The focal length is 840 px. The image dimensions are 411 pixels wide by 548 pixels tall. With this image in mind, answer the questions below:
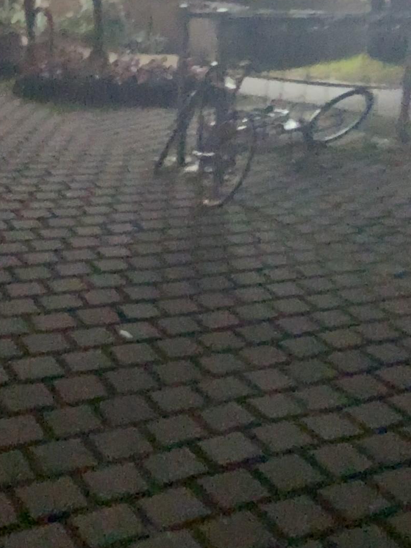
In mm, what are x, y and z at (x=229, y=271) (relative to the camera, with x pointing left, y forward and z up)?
(-124, 4343, 11)

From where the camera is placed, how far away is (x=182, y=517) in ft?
7.71

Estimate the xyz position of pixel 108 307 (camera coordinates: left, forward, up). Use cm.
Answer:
(44, 379, -15)

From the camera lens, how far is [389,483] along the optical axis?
101 inches

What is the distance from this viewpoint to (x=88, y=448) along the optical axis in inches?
106

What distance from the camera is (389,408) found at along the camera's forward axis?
3.02m

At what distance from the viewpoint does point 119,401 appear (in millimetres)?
3008

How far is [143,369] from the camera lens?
325 cm

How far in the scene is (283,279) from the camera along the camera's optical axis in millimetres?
4271

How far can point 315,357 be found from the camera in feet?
11.2

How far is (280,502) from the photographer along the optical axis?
2442 millimetres
